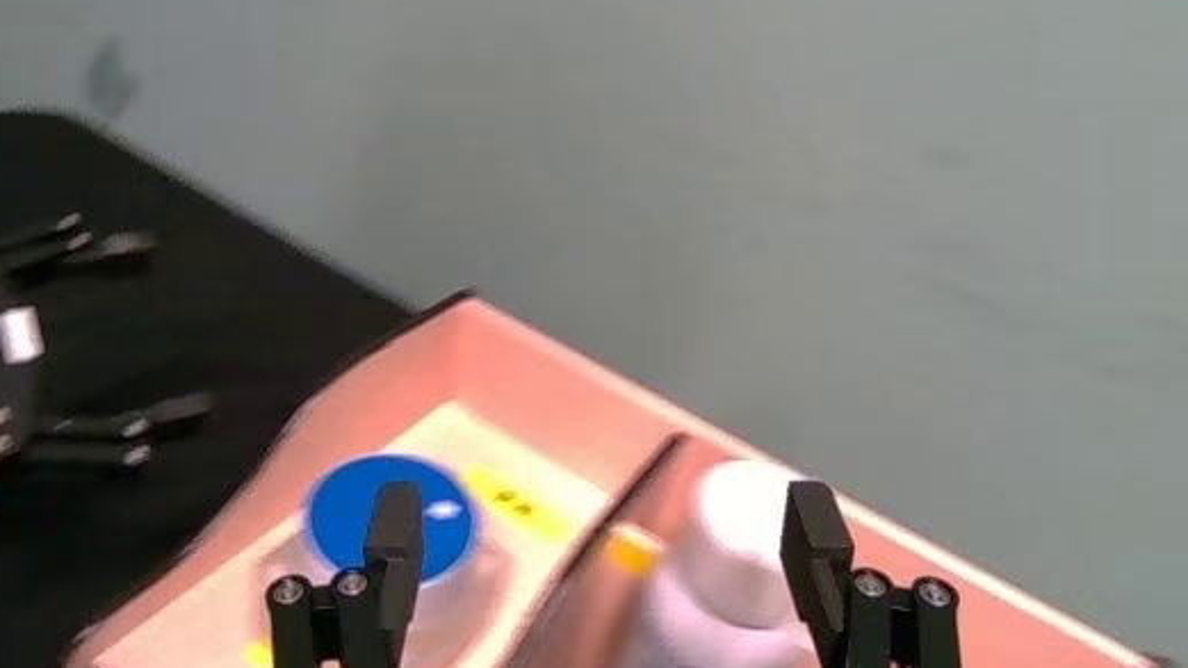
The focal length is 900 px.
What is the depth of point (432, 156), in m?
0.567
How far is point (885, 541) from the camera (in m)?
0.307
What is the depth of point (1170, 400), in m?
0.387
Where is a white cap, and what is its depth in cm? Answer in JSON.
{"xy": [728, 555], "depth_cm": 21.7}
